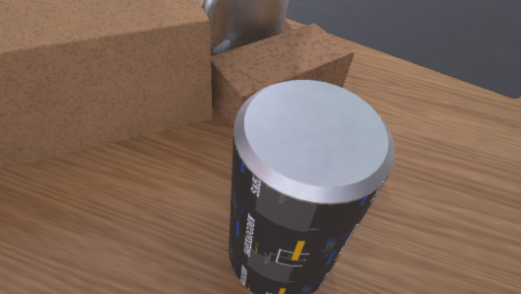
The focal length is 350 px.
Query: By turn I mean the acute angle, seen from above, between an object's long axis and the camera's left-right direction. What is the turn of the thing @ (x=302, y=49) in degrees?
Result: 34
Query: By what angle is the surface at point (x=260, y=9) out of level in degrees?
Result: 89
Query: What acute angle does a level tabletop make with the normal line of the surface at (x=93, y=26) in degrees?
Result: 90
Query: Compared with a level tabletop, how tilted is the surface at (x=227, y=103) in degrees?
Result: 90
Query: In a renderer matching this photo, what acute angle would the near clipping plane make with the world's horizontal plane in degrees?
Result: 40
